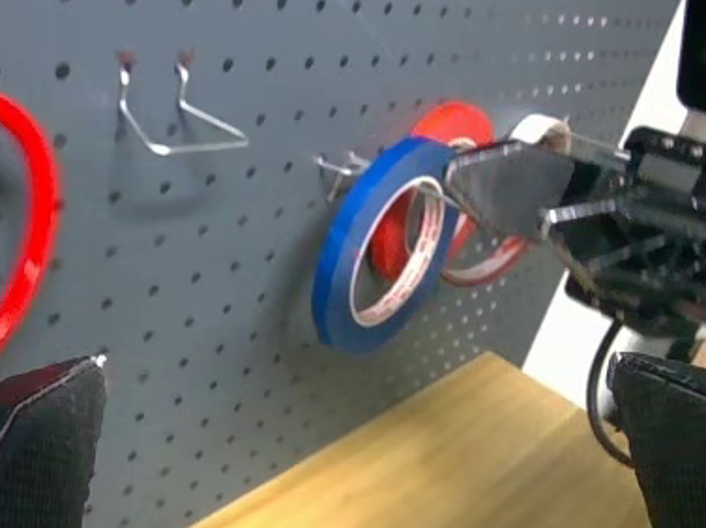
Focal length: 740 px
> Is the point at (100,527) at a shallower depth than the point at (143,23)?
no
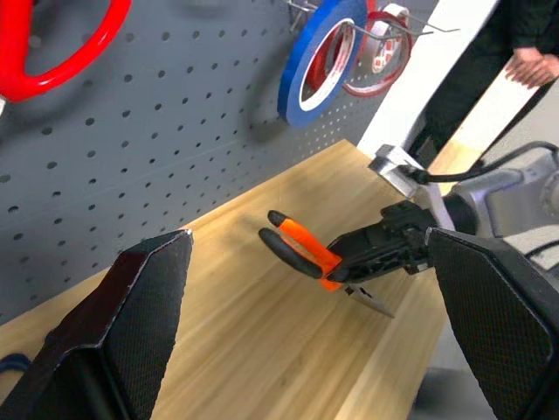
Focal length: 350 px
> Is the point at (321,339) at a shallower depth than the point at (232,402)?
no
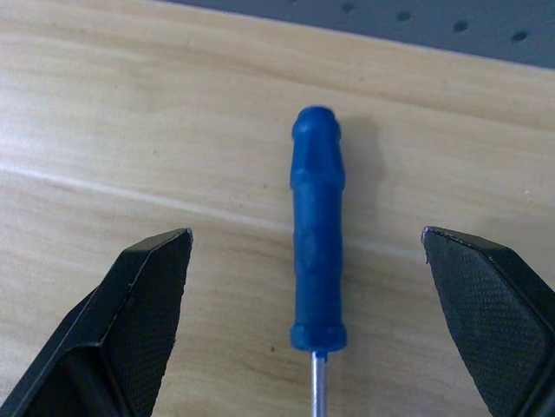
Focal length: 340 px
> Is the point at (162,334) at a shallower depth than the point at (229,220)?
yes
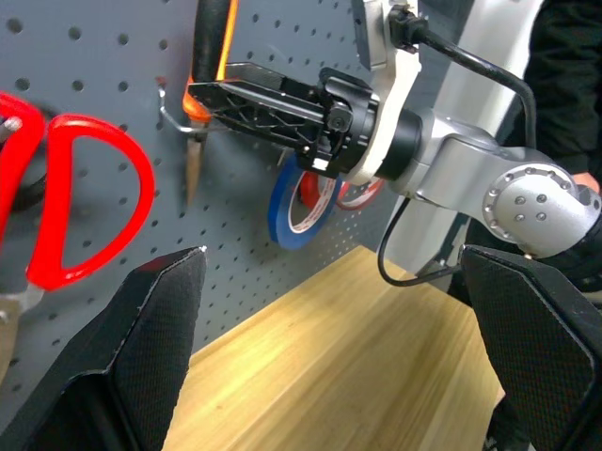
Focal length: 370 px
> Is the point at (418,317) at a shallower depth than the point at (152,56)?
no
